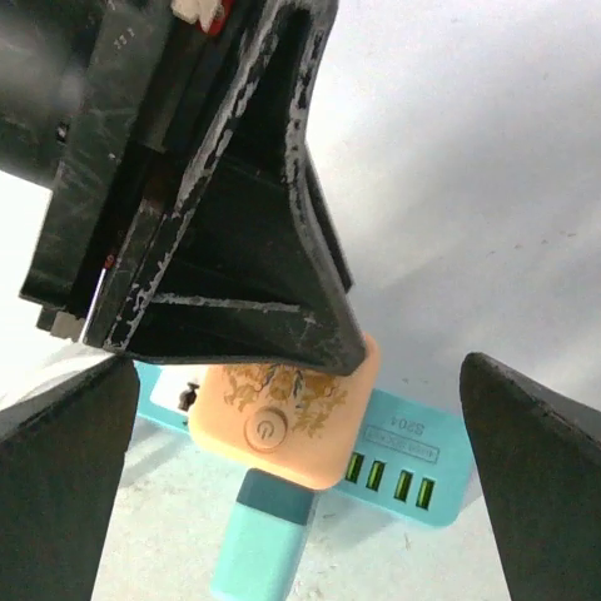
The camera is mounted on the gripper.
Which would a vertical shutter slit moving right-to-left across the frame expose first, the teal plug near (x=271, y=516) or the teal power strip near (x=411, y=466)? the teal power strip
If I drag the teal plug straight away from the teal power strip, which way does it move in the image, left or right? left
